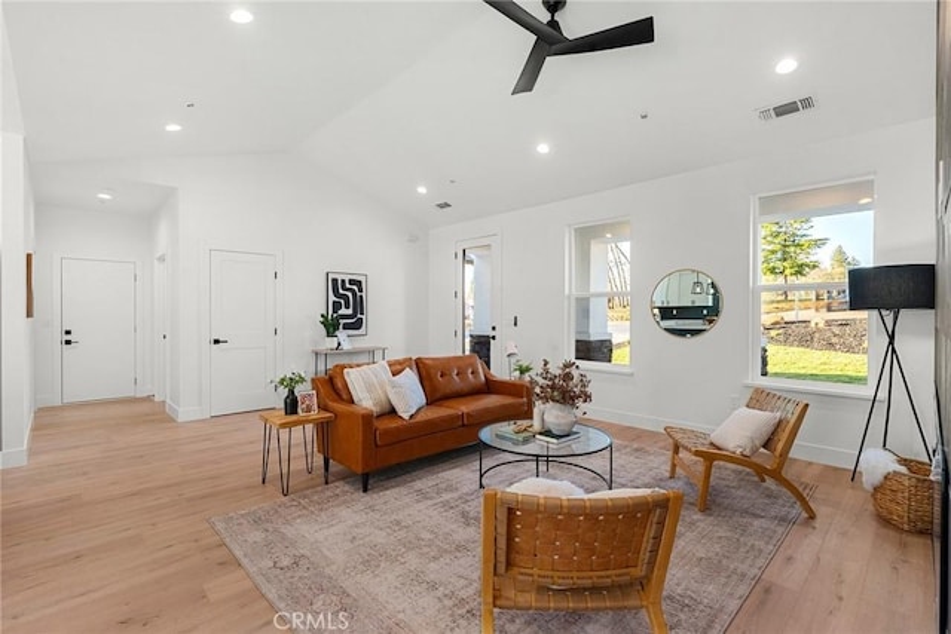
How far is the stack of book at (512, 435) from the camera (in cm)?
325.4
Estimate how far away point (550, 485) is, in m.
1.840
